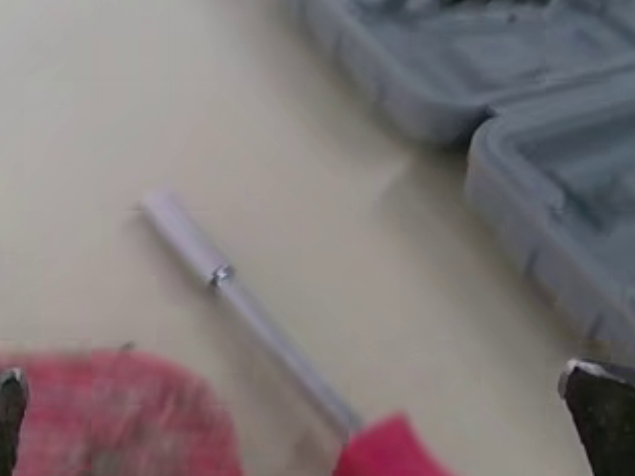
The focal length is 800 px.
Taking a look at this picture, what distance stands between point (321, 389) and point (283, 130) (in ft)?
0.322

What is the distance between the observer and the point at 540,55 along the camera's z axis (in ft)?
0.952

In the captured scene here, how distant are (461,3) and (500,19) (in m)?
0.015

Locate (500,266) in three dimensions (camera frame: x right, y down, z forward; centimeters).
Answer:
(4.9, 0.8, 22.2)

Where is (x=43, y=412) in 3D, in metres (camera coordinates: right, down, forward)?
(-0.057, 0.036, 0.159)

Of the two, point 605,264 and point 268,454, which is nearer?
point 268,454

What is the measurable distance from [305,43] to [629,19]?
123 millimetres

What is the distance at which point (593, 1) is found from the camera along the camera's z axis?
326 mm

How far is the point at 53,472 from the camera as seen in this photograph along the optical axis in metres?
0.150

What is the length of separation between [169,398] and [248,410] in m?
0.021

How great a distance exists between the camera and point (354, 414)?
178 mm

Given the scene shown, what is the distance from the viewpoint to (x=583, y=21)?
0.312 m

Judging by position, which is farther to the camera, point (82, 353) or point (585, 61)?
point (585, 61)

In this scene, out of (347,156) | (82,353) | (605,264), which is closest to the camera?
(82,353)

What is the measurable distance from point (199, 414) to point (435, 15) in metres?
0.192

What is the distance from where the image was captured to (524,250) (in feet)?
0.719

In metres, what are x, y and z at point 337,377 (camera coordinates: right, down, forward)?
(0.005, 0.033, 0.189)

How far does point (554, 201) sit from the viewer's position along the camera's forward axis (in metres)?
0.218

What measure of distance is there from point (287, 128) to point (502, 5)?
4.30 inches

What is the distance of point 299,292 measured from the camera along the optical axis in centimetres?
20.6

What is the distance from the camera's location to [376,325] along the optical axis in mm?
202

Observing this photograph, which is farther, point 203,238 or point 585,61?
point 585,61

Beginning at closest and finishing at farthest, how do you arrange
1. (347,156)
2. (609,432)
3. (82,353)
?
(609,432) < (82,353) < (347,156)
